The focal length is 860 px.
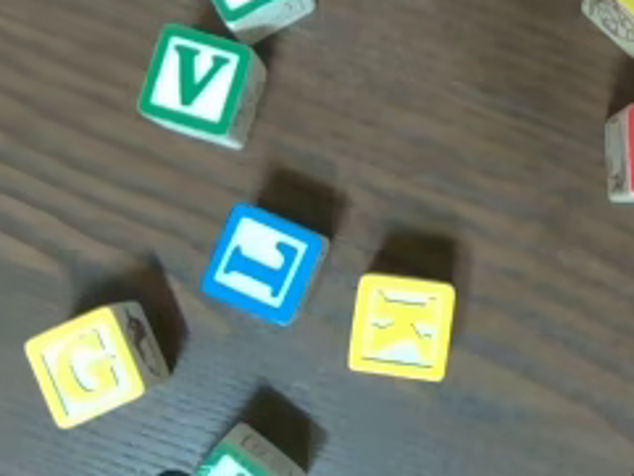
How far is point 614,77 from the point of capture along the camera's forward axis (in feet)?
0.95

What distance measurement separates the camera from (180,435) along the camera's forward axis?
30.1 centimetres

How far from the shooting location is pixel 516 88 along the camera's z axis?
29.2 centimetres

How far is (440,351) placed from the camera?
26.2cm

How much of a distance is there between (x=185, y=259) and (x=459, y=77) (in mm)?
114

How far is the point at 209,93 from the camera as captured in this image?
0.892 feet

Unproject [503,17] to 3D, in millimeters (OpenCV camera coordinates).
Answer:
(66, -77, 293)

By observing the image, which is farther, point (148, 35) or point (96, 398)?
point (148, 35)

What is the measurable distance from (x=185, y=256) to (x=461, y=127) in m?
0.10

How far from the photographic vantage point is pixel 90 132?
0.31m

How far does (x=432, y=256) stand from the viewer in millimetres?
293

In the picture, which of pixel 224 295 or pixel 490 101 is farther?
pixel 490 101

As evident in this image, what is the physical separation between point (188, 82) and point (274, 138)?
40mm

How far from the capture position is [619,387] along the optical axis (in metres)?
0.29

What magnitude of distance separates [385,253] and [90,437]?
119mm

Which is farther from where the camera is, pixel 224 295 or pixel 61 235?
pixel 61 235

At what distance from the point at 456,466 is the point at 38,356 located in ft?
0.46

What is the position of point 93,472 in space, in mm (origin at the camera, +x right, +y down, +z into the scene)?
(-76, 80, 303)

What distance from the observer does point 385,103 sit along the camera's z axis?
11.66 inches

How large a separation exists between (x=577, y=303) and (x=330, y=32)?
0.418 ft

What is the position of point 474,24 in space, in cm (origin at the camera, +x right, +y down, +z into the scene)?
(5.6, -7.5, 29.4)
